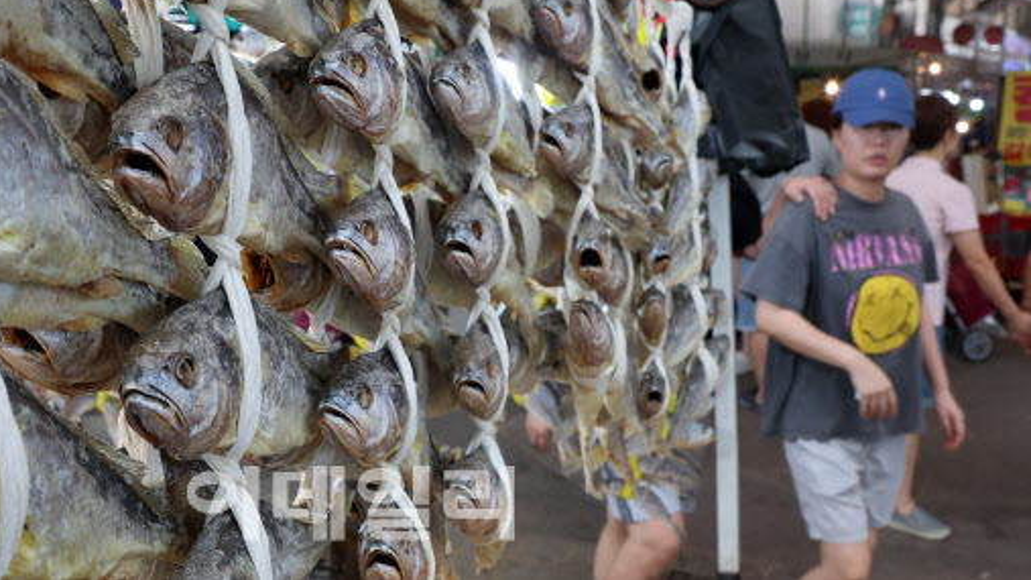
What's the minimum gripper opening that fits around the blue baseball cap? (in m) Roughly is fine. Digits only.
0.2
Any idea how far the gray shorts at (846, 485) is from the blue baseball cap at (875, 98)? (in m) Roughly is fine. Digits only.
1.0
